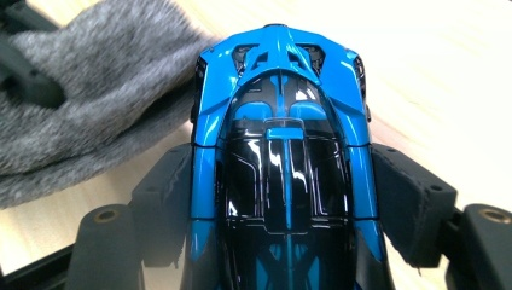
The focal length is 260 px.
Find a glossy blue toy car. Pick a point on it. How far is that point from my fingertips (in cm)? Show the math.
Where the fingertips would meet: pixel (276, 160), depth ≈ 11.2 cm
Glossy blue toy car: pixel (285, 232), depth ≈ 7.7 cm
Ahead = object depth - fingertip depth = 7.7 - 11.2 = -3.5 cm
Right of the fingertips ≈ 0.0 cm
Down from the fingertips ≈ 1.9 cm
Total distance = √(ahead² + right² + down²) = √((-3.5)² + 0.0² + 1.9²) = 4.0 cm
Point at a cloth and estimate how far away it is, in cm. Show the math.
Pixel: (117, 57)
Edges: (69, 24), (122, 160)
Apparent size = √((122 - 69)² + (160 - 24)²) = 146 px
Real size ≈ 6.8 cm
Depth = focal length × real size / apparent size = 260 × 6.8 / 146 = 12.1 cm
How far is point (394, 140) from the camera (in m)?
0.207
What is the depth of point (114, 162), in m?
0.141
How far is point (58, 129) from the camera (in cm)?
12.0
